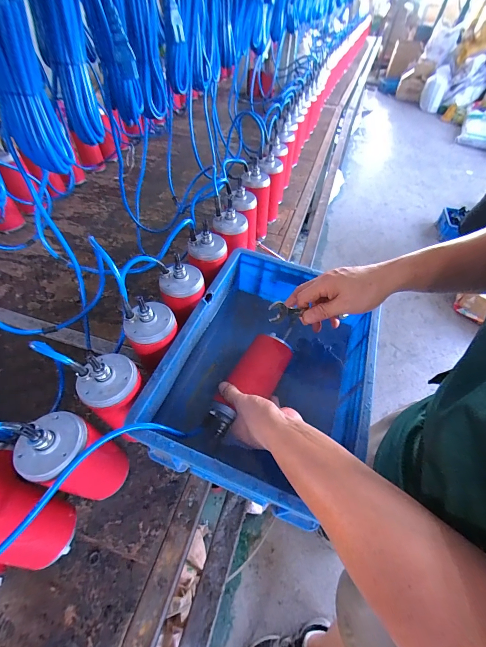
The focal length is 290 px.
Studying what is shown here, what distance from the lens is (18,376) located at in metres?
0.551

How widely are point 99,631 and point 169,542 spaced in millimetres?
112

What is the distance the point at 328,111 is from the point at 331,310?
162.4cm

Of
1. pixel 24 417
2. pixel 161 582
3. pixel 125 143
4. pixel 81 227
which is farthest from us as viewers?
pixel 125 143

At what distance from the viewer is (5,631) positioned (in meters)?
0.345

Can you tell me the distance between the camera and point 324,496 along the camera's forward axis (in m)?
0.266

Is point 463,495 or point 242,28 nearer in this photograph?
point 463,495

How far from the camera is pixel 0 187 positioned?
33.9 centimetres

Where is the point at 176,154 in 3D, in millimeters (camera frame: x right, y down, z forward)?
(-275, -701, 1185)

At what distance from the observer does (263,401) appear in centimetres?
38.4

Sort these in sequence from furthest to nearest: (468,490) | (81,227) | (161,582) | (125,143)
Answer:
(125,143), (81,227), (161,582), (468,490)

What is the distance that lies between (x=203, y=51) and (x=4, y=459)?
92.2 centimetres

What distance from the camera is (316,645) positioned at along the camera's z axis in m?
0.773

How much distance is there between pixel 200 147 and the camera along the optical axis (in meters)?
1.236

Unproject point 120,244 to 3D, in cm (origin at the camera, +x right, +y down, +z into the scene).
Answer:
(-34.9, -22.4, 81.3)

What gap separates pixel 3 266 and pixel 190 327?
2.035 feet

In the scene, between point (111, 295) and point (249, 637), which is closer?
point (111, 295)

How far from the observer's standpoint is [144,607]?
1.187 ft

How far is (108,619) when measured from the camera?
0.353 meters

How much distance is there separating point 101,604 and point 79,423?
24.0 centimetres

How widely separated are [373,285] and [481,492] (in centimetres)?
25.0

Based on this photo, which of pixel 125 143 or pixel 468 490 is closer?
pixel 468 490

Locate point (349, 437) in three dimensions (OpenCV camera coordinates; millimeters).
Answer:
(146, 156, 391)
